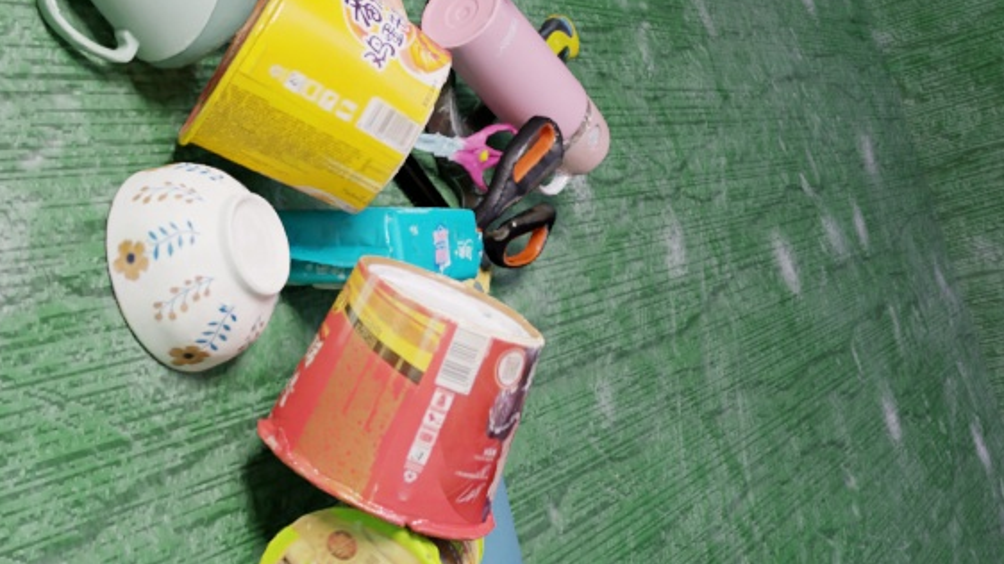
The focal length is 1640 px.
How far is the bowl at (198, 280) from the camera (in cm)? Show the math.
Edges: (197, 163), (197, 372)
Real span ≈ 11.3 cm
Apparent span = 372 − 163 = 209 px
Distance = focal length × real span ÷ apparent span = 1640 × 11.3 ÷ 209 = 88.7 cm
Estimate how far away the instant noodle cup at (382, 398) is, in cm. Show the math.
Edges: (256, 424), (492, 523)
Real span ≈ 13.7 cm
Apparent span = √((492 − 256)² + (523 − 424)²) = 256 px
Distance = focal length × real span ÷ apparent span = 1640 × 13.7 ÷ 256 = 87.8 cm
